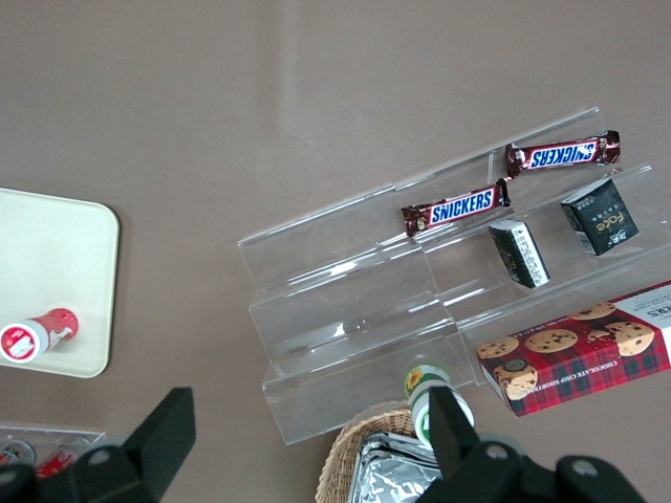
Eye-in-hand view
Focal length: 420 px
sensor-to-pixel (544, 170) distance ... 54.8 cm
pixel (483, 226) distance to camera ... 55.8 cm
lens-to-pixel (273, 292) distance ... 58.9 cm
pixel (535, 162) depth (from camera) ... 53.1 cm
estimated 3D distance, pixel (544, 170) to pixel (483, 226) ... 10.6 cm
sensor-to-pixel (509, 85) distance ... 55.9 cm
